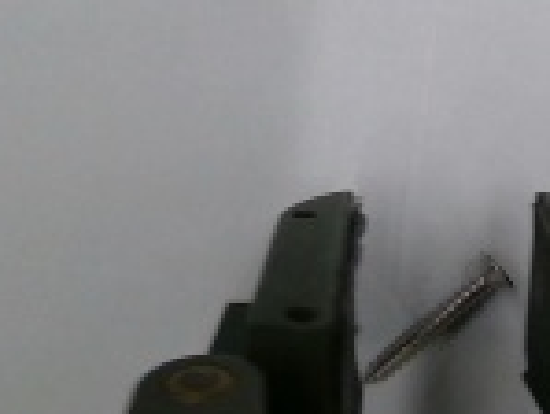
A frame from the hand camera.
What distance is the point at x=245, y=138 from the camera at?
About 116 mm.

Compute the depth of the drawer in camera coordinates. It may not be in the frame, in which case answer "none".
none

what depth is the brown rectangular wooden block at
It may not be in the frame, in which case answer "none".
none

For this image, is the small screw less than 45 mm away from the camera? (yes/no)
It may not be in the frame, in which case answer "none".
No.

